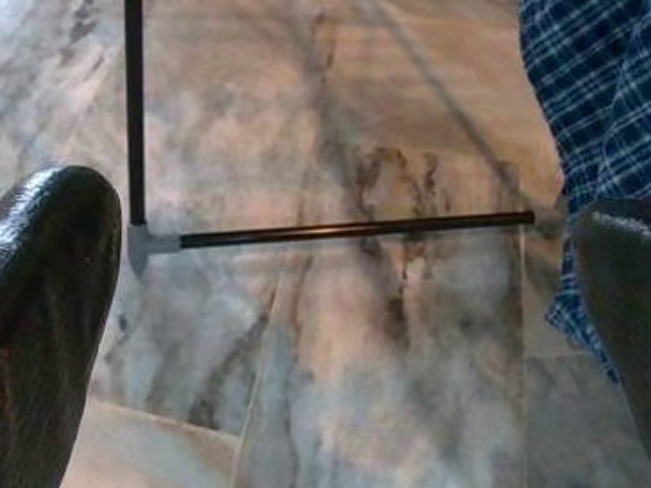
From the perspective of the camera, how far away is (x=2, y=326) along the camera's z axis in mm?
64

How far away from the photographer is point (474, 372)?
2.869 ft

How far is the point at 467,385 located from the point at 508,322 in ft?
0.356

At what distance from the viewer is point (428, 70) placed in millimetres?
1135

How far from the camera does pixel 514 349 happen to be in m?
0.904

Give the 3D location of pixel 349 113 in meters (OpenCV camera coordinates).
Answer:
(0.035, -0.191, 1.047)

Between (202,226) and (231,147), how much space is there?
133 millimetres

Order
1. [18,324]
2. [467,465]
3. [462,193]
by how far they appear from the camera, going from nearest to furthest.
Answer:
[18,324] < [467,465] < [462,193]

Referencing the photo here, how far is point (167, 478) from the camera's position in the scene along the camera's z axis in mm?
728

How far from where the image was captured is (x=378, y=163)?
100.8 cm

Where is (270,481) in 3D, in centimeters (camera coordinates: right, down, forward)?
(-5.5, 23.7, 75.1)

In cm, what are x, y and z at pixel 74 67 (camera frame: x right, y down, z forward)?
(-34.7, -24.3, 97.0)

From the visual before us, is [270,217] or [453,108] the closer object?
[270,217]

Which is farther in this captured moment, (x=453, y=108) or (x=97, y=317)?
(x=453, y=108)

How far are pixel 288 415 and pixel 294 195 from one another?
290 millimetres

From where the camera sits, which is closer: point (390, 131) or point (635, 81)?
point (635, 81)

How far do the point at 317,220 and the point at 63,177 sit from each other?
848 millimetres

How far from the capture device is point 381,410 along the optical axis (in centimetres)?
82.1

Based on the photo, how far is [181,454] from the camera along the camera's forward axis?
2.438ft

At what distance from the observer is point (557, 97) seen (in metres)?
0.554

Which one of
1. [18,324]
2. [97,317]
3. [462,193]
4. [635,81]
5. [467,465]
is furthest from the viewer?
[462,193]

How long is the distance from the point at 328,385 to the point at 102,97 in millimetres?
483

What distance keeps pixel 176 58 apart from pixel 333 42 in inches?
9.96
